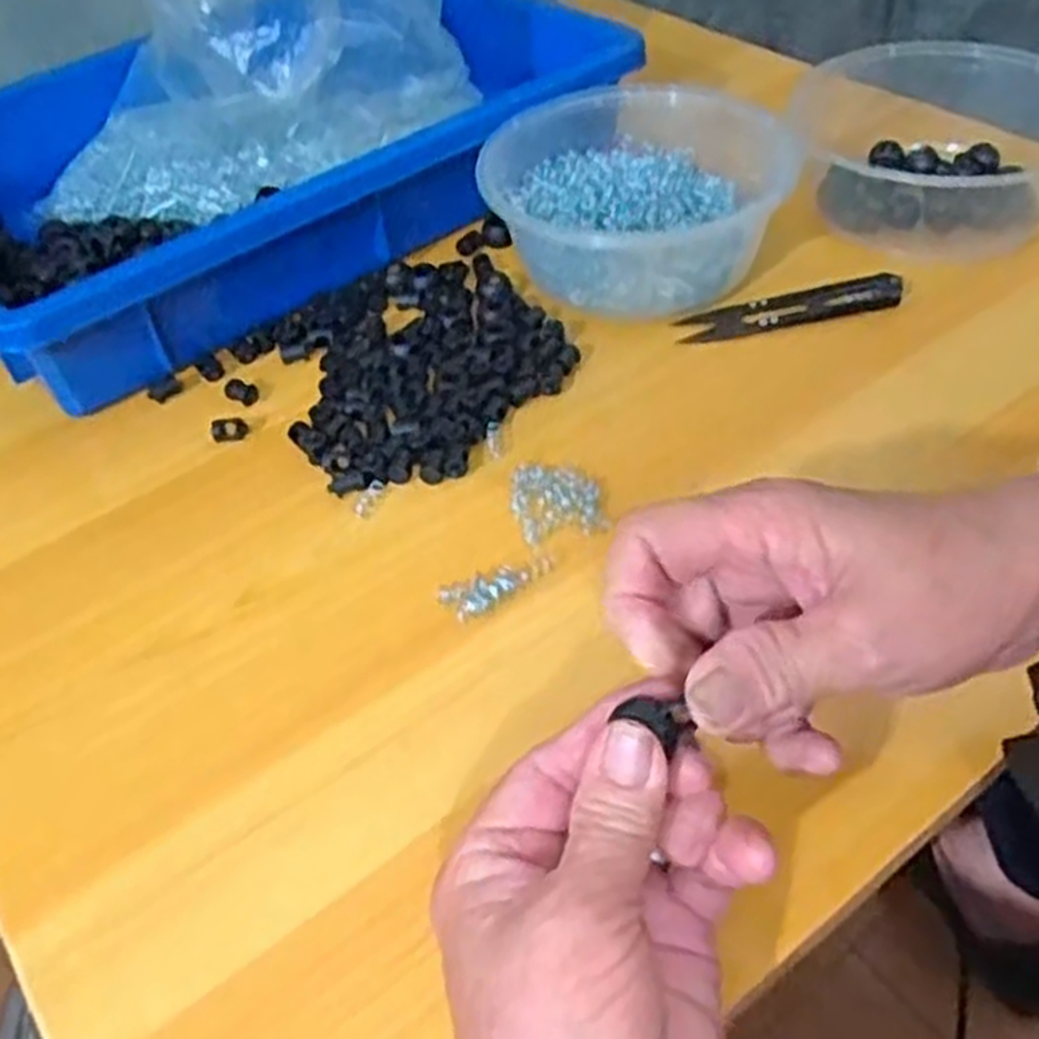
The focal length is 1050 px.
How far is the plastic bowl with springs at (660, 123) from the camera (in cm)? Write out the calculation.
Endpoints: (476, 181), (798, 181)
Physical size ≈ 15.2 cm
Apparent size = 798 - 476 = 322 px
Distance = focal length * physical size / apparent size = 1050 * 15.2 / 322 = 49.6 cm
